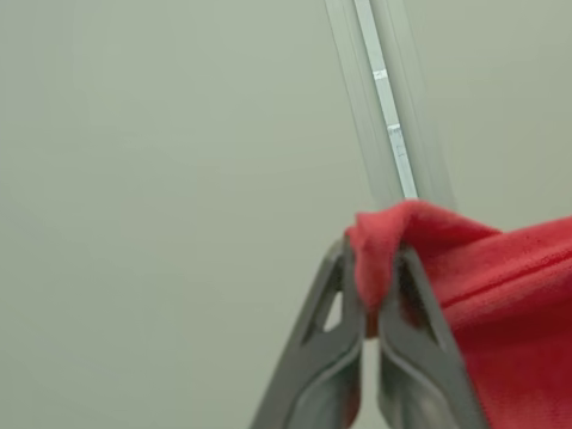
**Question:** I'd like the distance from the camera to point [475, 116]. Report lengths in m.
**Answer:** Point [475, 116] is at a depth of 0.643 m.

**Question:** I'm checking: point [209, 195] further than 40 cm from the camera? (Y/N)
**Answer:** Y

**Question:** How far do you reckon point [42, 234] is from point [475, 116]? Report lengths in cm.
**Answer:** The actual distance between point [42, 234] and point [475, 116] is close to 49.1 cm.

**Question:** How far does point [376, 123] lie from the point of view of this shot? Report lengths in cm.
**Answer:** Point [376, 123] appears at a camera distance of 64.5 cm.

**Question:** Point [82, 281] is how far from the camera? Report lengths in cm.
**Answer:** Point [82, 281] appears at a camera distance of 63.6 cm.

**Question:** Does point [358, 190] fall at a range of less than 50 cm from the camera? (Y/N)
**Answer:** N

